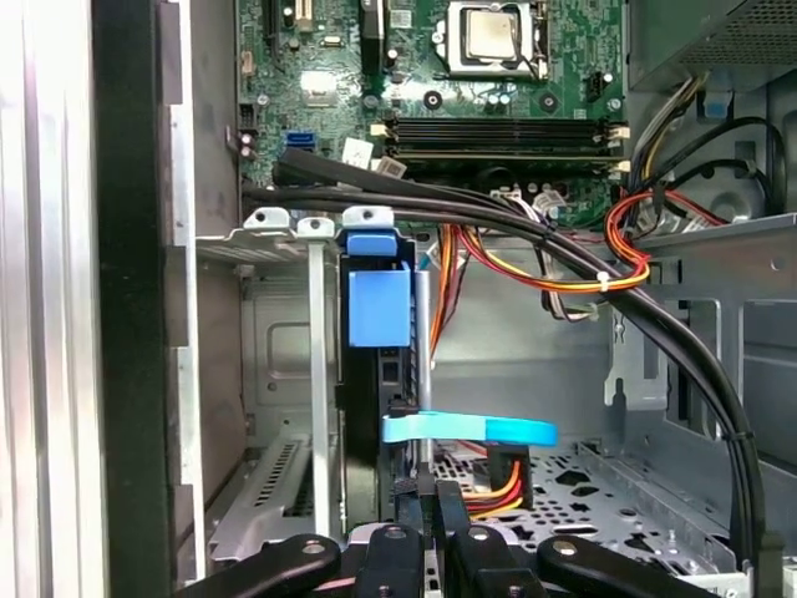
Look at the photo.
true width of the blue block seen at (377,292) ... 2 centimetres.
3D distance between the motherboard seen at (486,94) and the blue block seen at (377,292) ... 20 centimetres.
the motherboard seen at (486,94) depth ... 31 centimetres.
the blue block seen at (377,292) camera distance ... 17 centimetres.
